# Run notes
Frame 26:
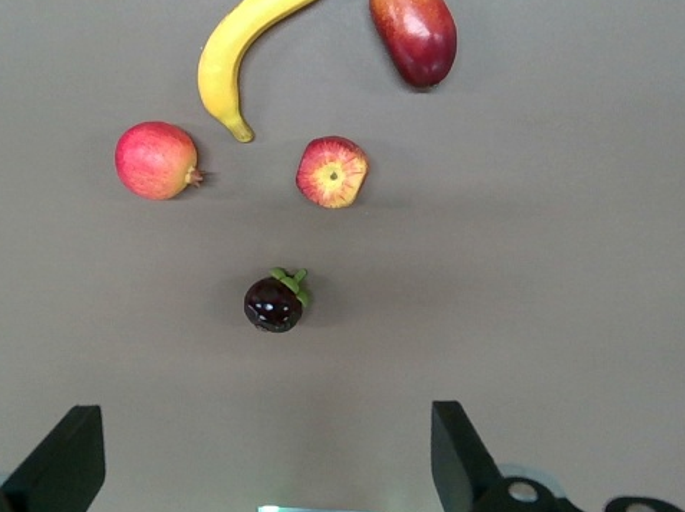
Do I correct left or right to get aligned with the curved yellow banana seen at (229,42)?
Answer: Left
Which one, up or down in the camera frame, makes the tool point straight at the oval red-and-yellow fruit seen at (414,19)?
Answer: Up
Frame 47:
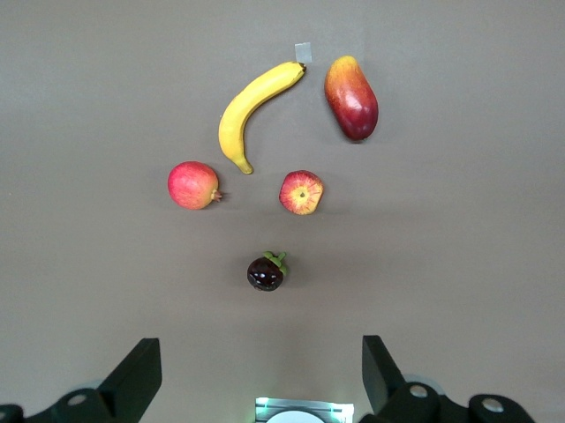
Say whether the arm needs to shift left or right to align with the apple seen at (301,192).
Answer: Right
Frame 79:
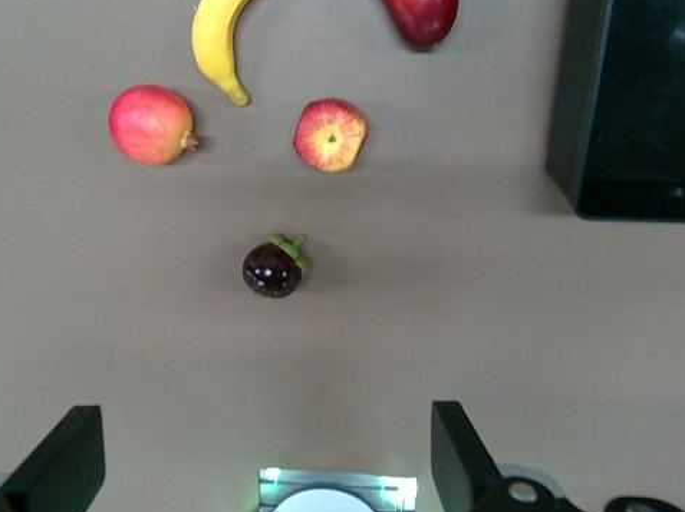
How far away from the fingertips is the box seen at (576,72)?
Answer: 41.9 cm
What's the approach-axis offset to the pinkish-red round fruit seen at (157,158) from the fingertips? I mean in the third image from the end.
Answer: 36.3 cm
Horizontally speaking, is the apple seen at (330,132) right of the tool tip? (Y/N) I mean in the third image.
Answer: Y
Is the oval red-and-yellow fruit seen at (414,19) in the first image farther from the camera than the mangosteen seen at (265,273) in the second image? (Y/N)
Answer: N
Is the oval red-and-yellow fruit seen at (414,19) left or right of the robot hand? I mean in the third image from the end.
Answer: Right
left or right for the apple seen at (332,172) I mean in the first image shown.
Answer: Right
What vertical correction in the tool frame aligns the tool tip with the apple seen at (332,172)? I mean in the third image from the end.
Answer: Up by 6.1 cm
